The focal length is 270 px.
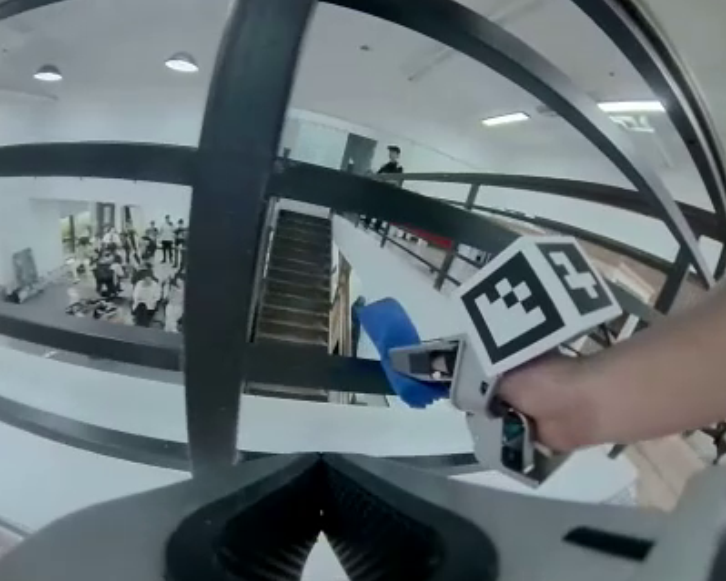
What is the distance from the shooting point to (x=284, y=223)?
5516mm

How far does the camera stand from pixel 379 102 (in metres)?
5.406

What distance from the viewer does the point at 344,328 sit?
4025 millimetres

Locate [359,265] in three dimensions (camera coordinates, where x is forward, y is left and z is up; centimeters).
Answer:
(377.2, 4.6, 35.0)

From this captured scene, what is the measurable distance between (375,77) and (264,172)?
21.695ft

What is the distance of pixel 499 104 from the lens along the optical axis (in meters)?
5.018

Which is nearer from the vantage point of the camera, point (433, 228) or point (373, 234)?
point (433, 228)

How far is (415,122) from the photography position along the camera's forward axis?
5.732m

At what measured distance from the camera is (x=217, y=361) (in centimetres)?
22.6

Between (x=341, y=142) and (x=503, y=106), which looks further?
(x=341, y=142)

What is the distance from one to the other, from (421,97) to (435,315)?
5.686 metres

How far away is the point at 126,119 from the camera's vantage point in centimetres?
422.3

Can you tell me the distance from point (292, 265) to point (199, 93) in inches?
167.85

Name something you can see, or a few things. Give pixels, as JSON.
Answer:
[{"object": "handrail", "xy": [59, 328]}]

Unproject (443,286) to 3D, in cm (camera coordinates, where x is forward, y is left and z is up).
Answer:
(215.2, -62.7, 3.2)

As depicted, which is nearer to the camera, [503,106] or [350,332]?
[350,332]

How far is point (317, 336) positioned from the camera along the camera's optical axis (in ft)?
14.491

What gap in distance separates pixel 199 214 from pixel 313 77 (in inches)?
253.70
